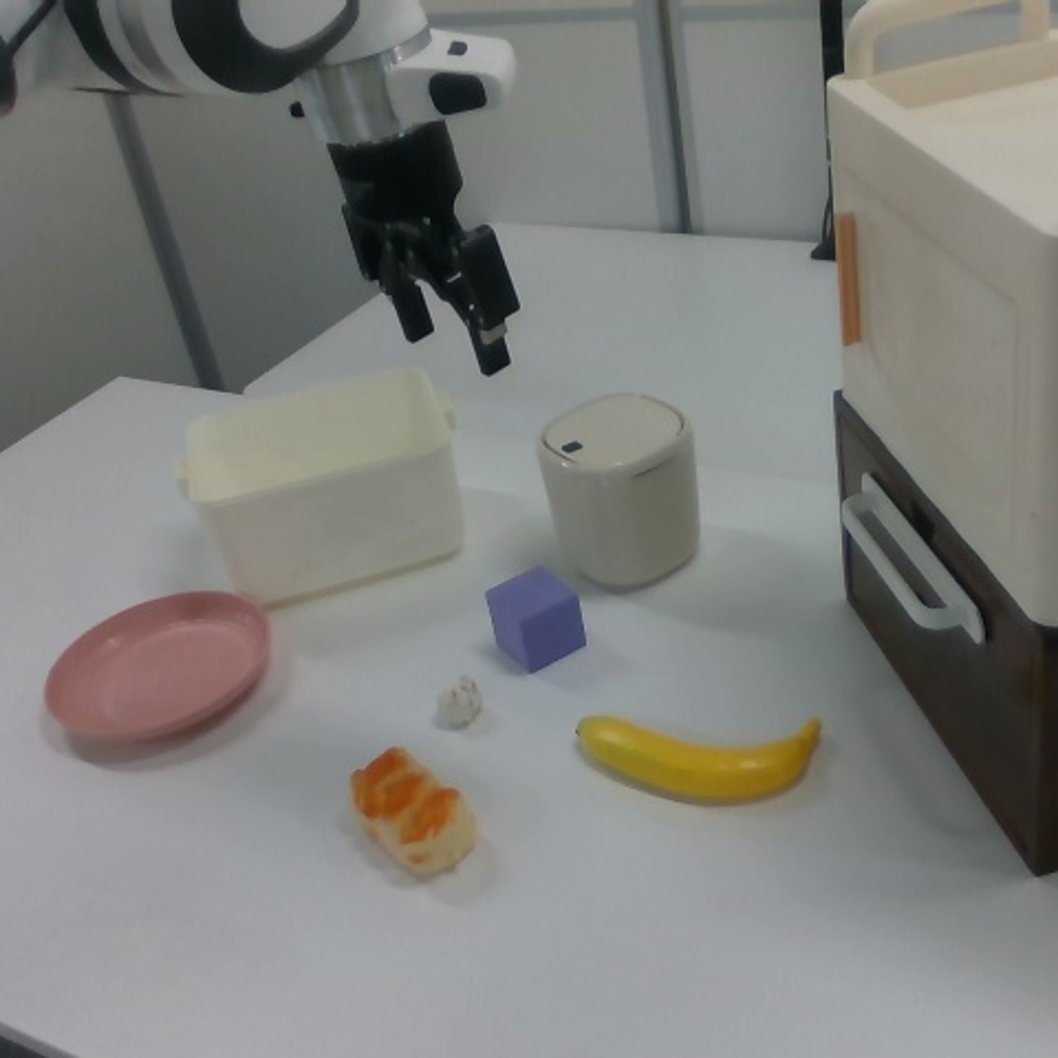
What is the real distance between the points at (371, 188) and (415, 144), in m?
0.039
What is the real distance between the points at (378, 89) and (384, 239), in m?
0.118
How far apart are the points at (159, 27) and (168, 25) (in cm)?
0.8
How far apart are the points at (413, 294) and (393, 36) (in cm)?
20.8
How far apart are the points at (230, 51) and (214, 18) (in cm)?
1.8
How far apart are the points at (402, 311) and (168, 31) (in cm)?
28.9
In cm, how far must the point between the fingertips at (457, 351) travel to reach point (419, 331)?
4.4
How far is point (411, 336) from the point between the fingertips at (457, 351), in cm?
4.4
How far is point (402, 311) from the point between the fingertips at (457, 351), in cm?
5.1
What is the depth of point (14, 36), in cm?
70.9
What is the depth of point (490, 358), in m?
0.885
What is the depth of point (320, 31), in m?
0.714
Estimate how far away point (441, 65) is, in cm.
78.1
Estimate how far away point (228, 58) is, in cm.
68.8
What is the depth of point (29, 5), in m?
0.717
